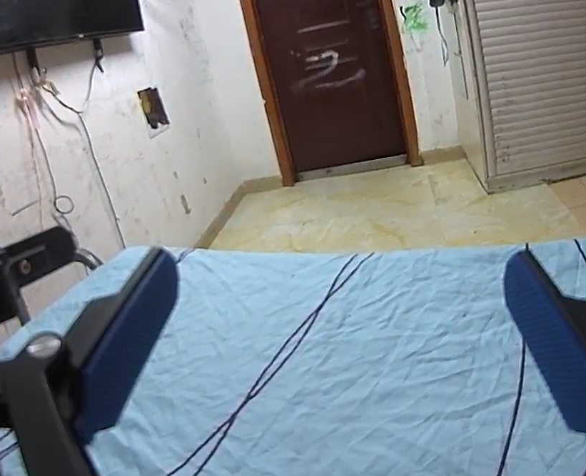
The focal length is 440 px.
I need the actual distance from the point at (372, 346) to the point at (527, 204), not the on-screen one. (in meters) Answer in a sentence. The estimated distance from the point at (527, 204) to the point at (372, 346) is 1.891 m.
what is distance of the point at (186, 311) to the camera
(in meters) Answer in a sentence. The point at (186, 311) is at a depth of 0.408 m.
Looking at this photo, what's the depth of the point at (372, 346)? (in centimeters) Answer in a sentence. The distance between the lens and the point at (372, 346) is 31.1 cm.
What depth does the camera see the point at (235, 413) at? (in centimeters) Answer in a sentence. Looking through the camera, the point at (235, 413) is about 28.2 cm away.
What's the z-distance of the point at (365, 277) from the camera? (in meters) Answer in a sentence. The distance from the camera to the point at (365, 277) is 0.388 m.
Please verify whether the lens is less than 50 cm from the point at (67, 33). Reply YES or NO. NO.
